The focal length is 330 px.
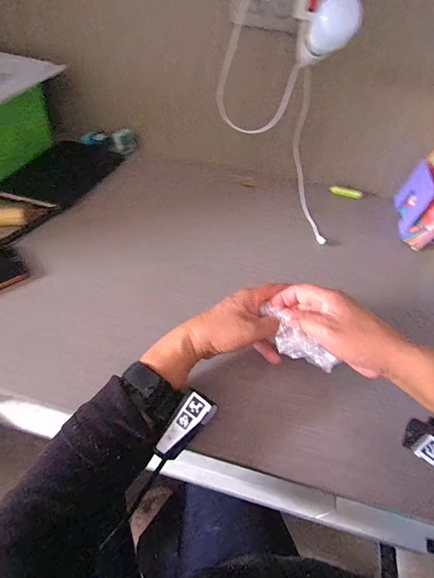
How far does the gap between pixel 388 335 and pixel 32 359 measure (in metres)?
0.414

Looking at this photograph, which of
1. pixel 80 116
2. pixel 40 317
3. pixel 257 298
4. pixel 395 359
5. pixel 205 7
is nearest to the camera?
pixel 395 359

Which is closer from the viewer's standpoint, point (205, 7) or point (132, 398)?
point (132, 398)

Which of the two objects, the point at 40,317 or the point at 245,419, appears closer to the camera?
the point at 245,419

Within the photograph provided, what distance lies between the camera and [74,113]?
697 mm

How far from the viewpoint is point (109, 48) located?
636 mm

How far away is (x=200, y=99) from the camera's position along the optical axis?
2.166ft

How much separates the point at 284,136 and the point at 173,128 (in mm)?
239

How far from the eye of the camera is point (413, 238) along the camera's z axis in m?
0.581

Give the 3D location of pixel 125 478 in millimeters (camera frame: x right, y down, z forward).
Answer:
(-78, 163, 288)

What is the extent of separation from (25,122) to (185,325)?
1.818ft

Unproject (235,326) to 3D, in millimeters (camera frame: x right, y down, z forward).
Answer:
(20, 40, 357)

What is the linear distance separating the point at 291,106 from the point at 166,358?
496mm

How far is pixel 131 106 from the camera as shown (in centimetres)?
69.7

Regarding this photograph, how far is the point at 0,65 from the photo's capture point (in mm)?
571

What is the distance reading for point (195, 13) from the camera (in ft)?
1.947

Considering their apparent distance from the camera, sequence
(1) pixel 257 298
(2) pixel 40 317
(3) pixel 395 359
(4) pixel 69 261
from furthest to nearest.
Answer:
(4) pixel 69 261 → (2) pixel 40 317 → (1) pixel 257 298 → (3) pixel 395 359

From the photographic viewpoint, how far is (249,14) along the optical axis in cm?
50.1

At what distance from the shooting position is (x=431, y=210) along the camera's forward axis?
22.21 inches

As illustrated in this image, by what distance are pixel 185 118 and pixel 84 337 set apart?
1.632ft

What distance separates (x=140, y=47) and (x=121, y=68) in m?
0.056

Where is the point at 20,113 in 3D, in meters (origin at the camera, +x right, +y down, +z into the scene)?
(-0.369, -0.330, 0.605)
